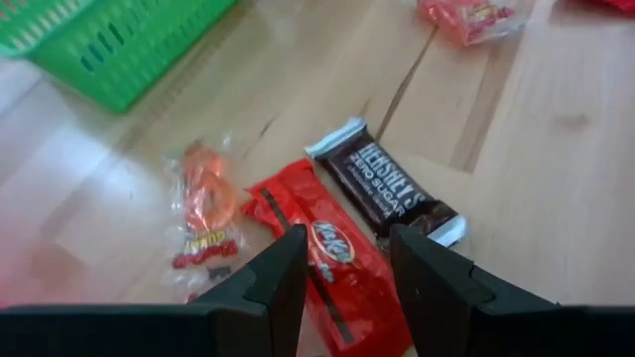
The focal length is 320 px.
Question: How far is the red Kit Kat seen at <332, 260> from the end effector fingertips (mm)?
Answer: Approximately 12 millimeters.

